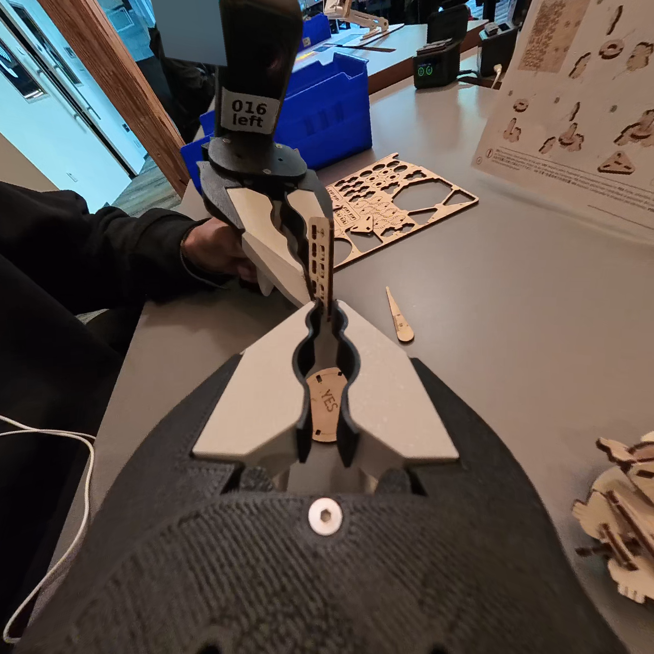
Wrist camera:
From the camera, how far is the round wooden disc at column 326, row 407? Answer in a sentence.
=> I'd estimate 18.6 centimeters.
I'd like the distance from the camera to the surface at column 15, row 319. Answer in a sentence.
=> I'd estimate 24.5 centimeters.
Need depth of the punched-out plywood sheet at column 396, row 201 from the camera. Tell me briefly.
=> Close to 32.0 centimeters.
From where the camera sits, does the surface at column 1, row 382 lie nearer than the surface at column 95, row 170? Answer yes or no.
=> Yes
